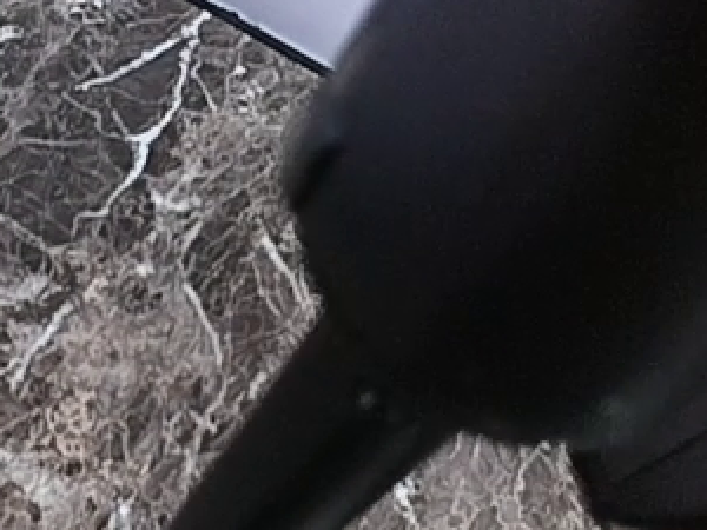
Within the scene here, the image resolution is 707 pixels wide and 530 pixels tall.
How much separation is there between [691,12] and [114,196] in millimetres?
363

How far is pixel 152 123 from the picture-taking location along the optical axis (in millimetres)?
409

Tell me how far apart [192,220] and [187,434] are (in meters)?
0.111

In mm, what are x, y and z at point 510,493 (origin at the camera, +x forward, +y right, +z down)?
(374, 77, 108)

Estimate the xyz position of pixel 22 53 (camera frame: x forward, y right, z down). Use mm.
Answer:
(398, -175, -116)

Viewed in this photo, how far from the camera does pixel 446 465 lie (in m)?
0.367

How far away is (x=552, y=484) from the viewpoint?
0.387 metres

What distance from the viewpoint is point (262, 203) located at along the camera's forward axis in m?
0.409

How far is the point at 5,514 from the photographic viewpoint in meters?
0.267

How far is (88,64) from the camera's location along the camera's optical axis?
1.354 feet

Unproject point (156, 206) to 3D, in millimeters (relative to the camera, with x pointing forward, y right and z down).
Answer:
(378, -94, -29)

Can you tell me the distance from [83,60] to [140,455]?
0.741 feet

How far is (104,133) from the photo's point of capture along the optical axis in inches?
15.39

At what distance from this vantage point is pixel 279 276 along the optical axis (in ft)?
1.268

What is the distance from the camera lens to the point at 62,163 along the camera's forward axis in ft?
1.209
